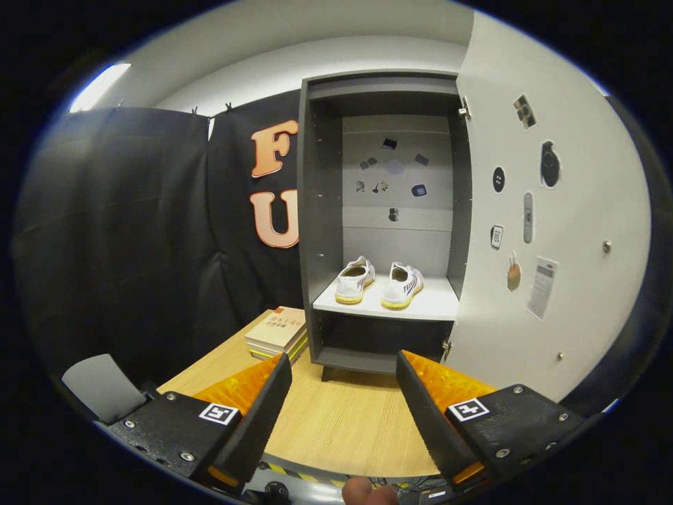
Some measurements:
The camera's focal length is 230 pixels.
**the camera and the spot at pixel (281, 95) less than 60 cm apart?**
no

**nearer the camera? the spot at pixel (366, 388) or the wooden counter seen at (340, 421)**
wooden counter seen at (340, 421)

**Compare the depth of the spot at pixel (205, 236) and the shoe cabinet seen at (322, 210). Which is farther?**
spot at pixel (205, 236)

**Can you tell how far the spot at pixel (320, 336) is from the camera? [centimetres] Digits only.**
56

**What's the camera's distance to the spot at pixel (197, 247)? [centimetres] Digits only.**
101

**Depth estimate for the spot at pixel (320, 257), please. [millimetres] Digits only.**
560

